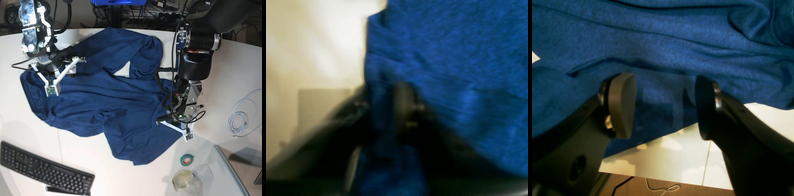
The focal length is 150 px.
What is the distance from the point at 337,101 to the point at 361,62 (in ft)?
0.121

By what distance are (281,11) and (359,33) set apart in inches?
2.69

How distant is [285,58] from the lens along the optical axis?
11.4 centimetres

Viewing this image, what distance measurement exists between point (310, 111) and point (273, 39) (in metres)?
0.067

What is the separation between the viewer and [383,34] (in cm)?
11.2

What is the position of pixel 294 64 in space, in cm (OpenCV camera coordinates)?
(-8.3, -2.7, 11.4)

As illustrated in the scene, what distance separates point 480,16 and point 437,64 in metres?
0.048

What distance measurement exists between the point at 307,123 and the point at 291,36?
0.072m

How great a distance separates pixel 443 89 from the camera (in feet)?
0.387

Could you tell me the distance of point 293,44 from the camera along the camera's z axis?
115mm

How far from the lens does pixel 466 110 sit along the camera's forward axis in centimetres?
11.8

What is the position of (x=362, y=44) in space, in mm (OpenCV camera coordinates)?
(-28, -43, 116)

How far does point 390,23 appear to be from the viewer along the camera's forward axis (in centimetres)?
11.3

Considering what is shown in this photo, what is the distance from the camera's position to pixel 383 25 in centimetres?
11.3

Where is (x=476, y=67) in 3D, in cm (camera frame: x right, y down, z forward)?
(6.2, -2.4, 12.2)

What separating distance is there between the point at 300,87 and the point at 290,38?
0.136ft

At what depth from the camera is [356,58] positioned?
116 millimetres

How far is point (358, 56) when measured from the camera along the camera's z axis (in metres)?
0.116
